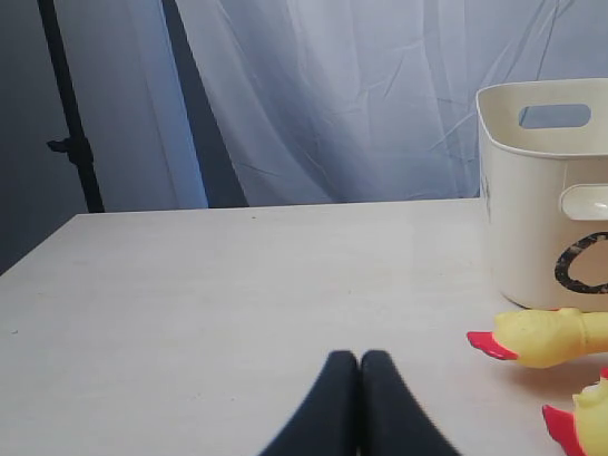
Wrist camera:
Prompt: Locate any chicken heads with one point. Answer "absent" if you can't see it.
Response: x=557, y=335

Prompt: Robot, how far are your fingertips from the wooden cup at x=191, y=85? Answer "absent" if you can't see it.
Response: absent

